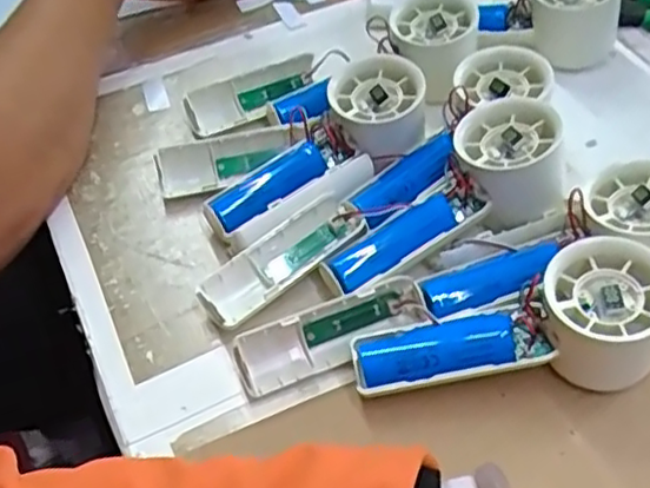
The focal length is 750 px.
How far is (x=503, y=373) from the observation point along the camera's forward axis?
36.2 cm

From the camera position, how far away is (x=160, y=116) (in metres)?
0.52

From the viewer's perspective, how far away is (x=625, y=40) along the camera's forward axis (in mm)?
547

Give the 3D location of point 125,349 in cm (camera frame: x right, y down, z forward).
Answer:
(-10.5, 5.6, 39.6)

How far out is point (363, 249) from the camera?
15.92 inches

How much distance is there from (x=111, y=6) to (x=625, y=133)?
0.37 meters

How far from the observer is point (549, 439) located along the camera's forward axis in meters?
0.35

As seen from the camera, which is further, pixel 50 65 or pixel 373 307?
pixel 50 65

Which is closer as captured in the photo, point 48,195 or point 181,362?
point 181,362

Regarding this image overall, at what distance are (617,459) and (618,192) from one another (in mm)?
136

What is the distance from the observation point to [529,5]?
524mm

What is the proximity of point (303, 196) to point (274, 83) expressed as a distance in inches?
5.06

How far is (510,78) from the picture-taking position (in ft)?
1.50

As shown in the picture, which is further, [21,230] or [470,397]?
[21,230]

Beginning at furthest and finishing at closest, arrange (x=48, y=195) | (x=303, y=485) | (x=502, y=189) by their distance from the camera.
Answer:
(x=48, y=195) → (x=502, y=189) → (x=303, y=485)

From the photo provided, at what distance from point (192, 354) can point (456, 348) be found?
0.14m

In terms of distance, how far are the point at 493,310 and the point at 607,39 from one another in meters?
0.26

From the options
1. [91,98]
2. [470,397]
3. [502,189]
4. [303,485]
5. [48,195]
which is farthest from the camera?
[91,98]

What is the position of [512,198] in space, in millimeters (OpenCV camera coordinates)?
(102, -25, 408)

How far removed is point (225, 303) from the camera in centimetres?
39.3

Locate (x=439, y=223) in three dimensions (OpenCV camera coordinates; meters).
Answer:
(0.062, -0.011, 0.405)

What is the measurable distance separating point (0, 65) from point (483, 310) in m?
0.32

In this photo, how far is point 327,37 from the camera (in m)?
0.57
